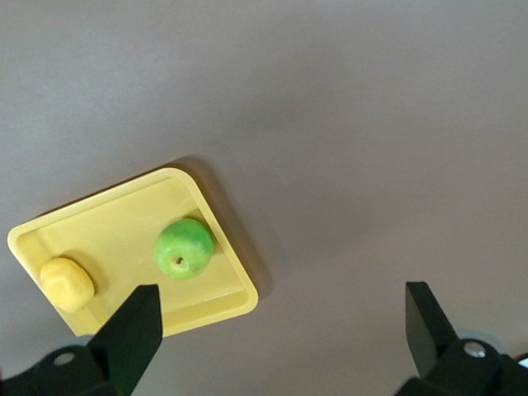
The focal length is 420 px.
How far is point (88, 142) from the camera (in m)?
0.60
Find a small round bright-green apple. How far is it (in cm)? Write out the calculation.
Position in the image: (183, 253)
Endpoints: (170, 275), (198, 220)
Apparent span = sqrt((198 - 170)^2 + (275 - 220)^2) = 62 px
Actual span: about 8.4 cm
Distance from the camera = focal length * actual span / apparent span = 420 * 8.4 / 62 = 56.9 cm
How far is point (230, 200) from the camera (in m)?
0.61
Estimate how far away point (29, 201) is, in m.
0.65
